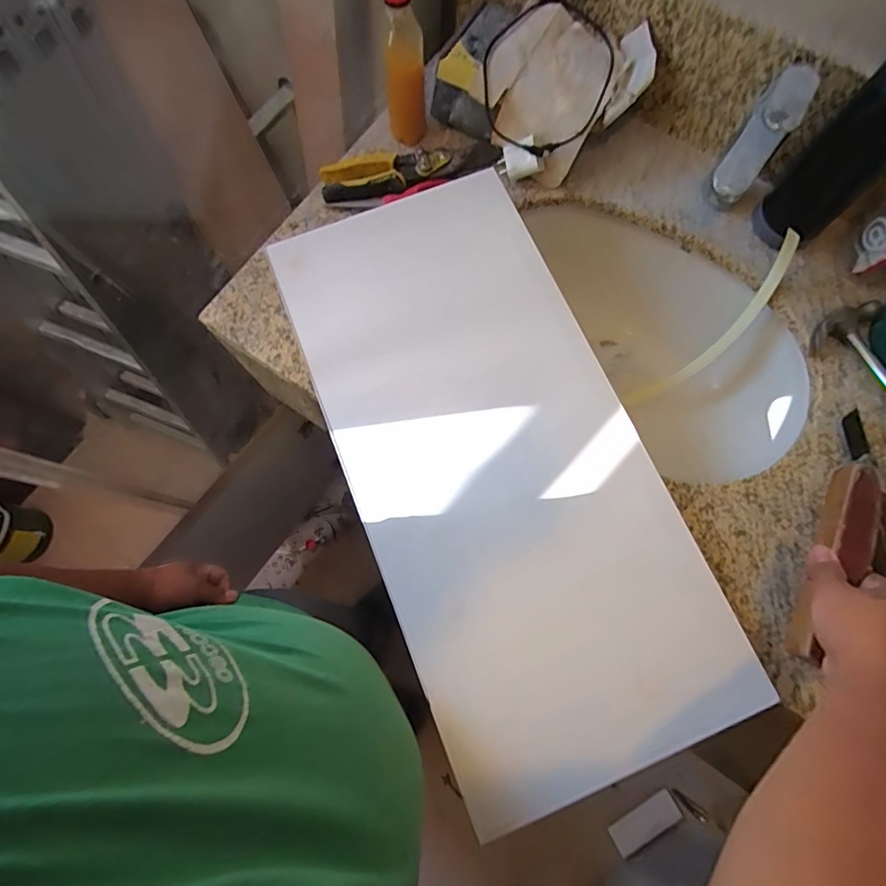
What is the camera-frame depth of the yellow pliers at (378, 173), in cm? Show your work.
Edges: (320, 175), (451, 161)
Real span across the line of sight ≈ 17.5 cm
Span in the image = √((451 - 320)² + (175 - 161)²) = 132 px
Focal length ≈ 470 px
Depth = focal length · real span / span in the image = 470 · 17.5 / 132 = 62.3 cm
